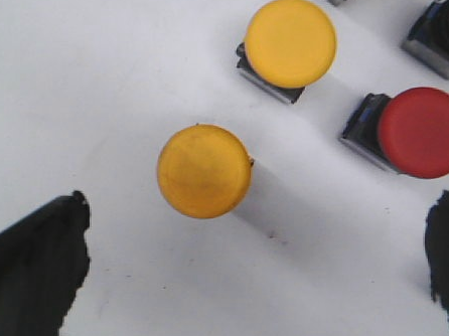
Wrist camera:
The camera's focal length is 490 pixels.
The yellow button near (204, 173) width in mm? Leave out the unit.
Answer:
38
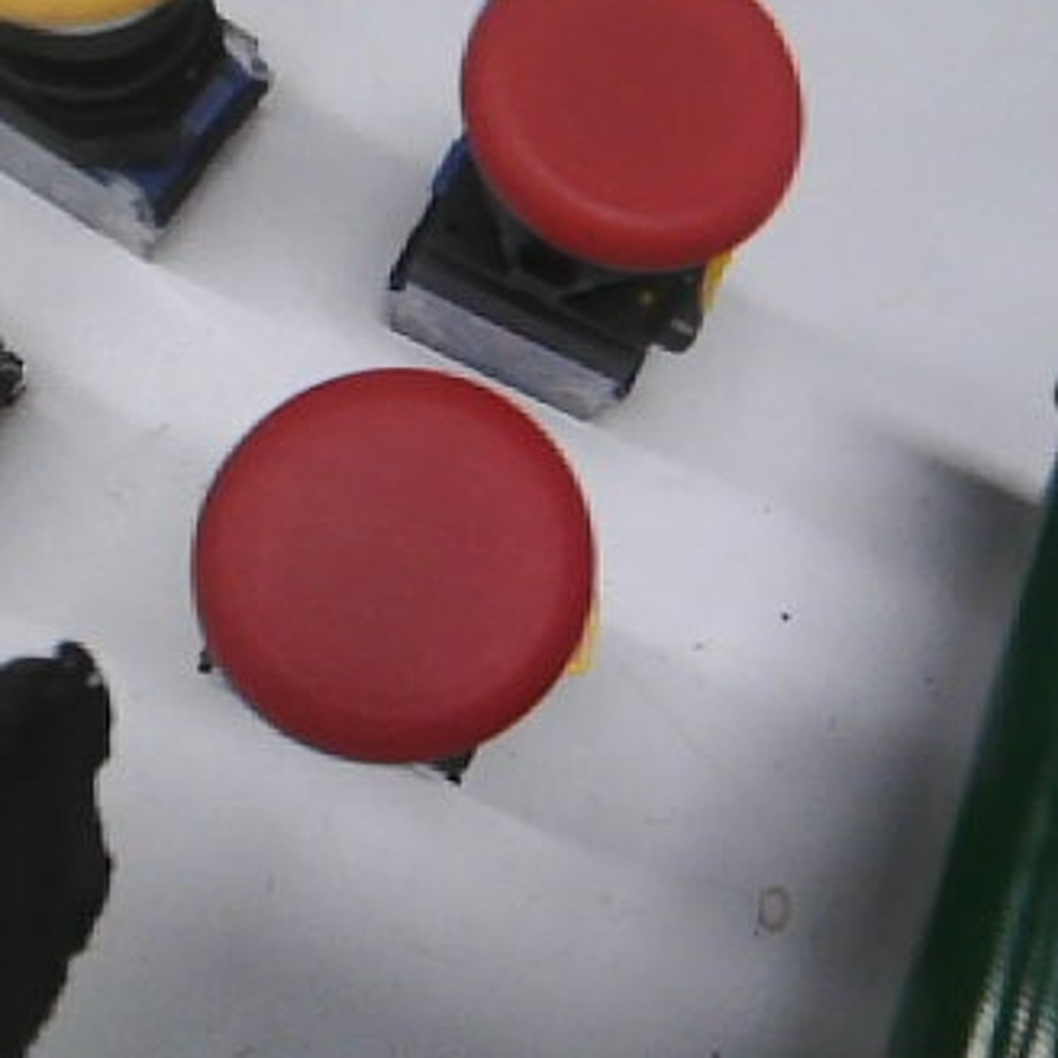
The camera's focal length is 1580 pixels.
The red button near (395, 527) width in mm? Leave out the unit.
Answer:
38
